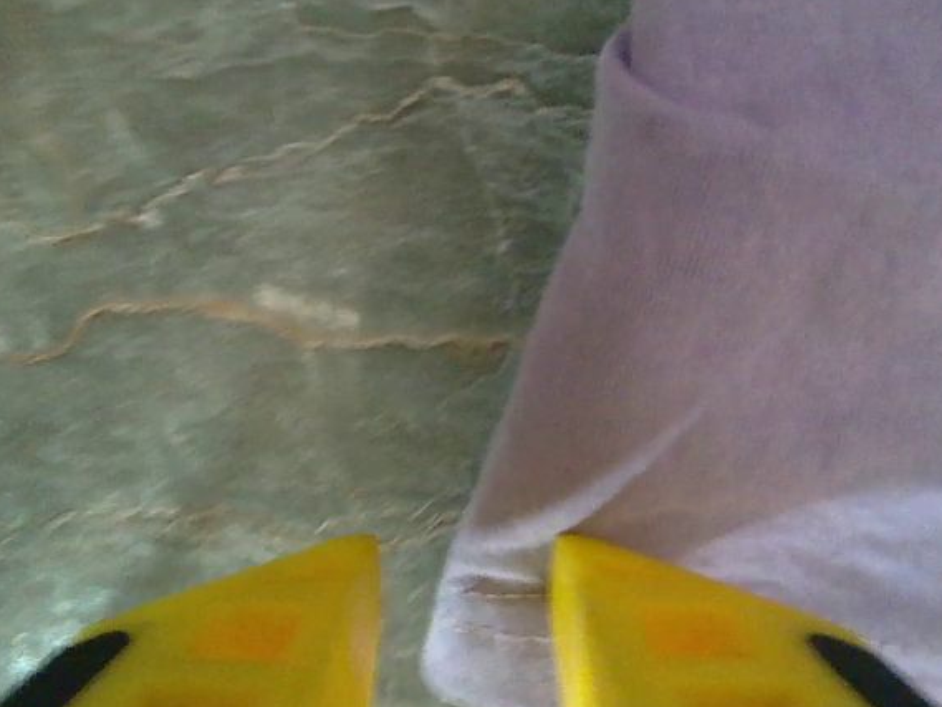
Which way should I jog the tool to line it up with the T-shirt at pixel (742, 345), left or right?
Answer:
Right
How much more forward travel do the fingers need to be level with the T-shirt at pixel (742, 345)?
Answer:
Roughly 8 millimetres
In the camera on the hand, the T-shirt at pixel (742, 345) is how much up or down from the gripper center line?
Answer:
32 millimetres up
